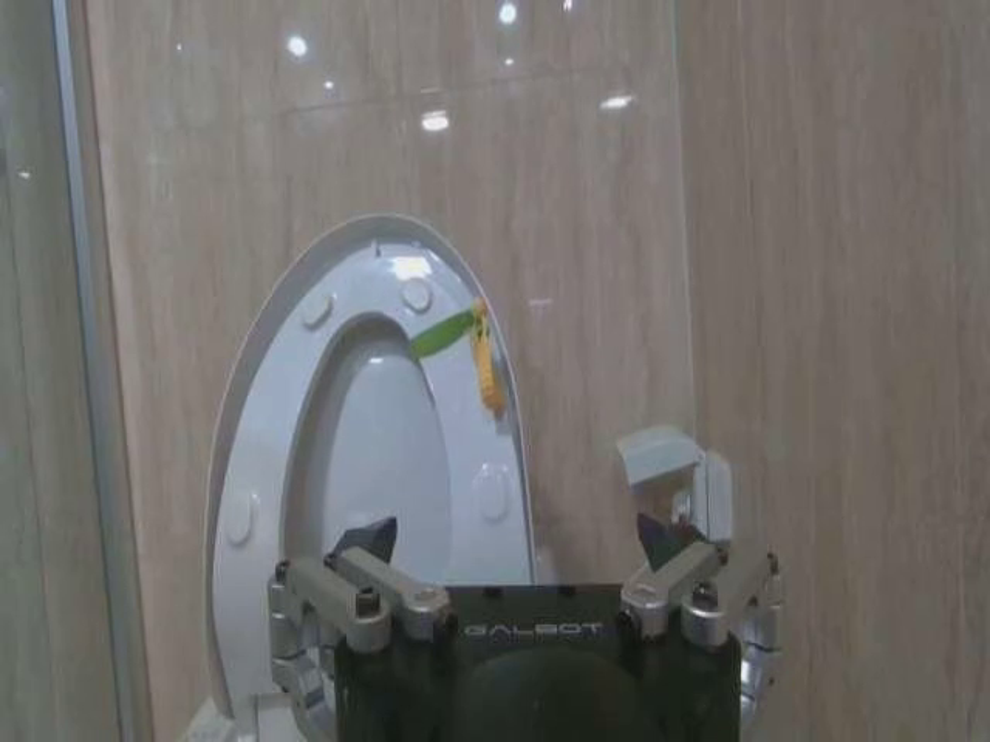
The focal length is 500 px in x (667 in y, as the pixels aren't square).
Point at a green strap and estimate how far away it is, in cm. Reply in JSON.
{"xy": [449, 331], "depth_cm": 60.2}
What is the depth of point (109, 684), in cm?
92.2
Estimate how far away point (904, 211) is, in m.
0.374
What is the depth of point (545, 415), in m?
0.904
